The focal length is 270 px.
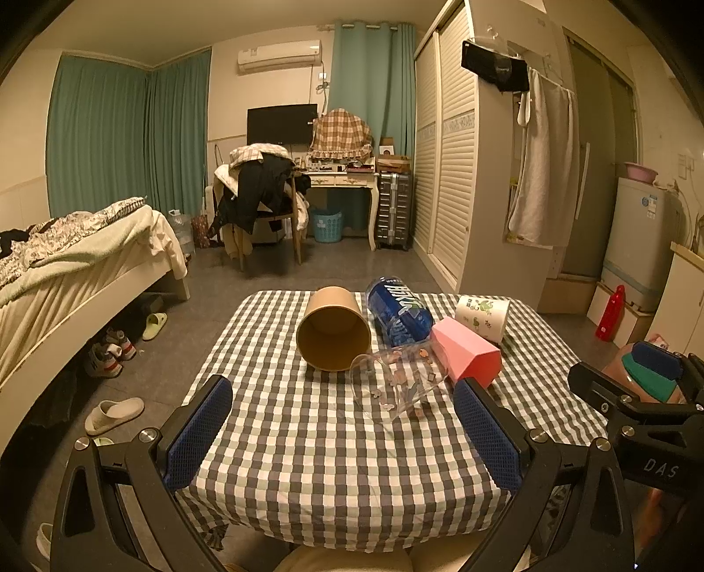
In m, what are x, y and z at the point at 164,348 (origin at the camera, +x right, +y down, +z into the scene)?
(-0.885, 0.234, 1.124)

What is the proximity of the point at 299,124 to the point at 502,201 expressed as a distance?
7.039ft

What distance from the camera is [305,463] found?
212 mm

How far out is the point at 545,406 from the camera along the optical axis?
252mm

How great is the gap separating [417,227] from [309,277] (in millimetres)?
1215

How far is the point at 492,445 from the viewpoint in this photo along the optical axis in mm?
73

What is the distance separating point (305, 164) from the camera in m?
2.349

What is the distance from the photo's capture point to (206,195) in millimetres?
2438

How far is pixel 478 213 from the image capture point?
1.195 metres

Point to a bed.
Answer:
[66,268]

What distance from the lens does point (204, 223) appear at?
2.512 meters

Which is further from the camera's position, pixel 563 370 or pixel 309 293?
pixel 309 293

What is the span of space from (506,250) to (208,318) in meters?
1.691

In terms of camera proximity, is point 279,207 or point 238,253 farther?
point 238,253

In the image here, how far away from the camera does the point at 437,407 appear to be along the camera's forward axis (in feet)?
0.901

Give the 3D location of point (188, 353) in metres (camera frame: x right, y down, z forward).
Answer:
(-0.726, 0.245, 1.114)

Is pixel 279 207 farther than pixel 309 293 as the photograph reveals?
Yes

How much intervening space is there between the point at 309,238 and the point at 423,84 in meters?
1.971
